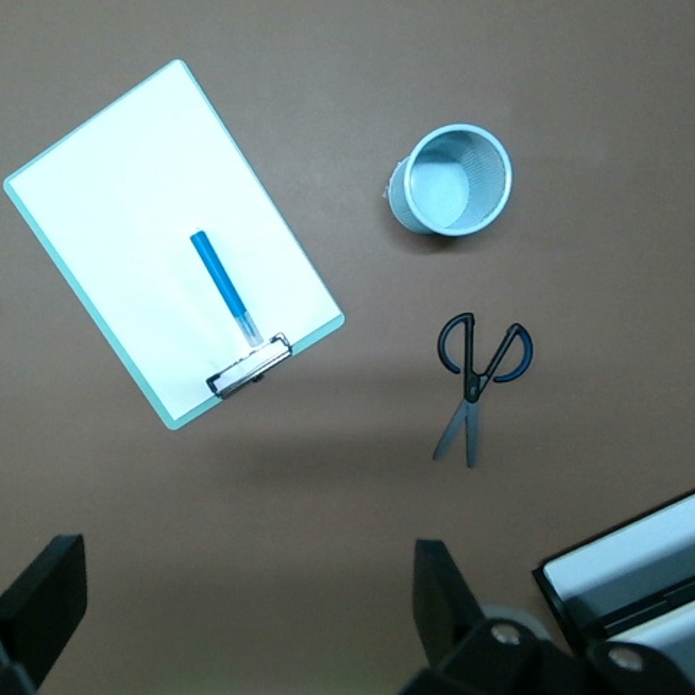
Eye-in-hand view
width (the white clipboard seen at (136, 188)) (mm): 223
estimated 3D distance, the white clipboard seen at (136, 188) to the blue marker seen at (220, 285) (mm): 131
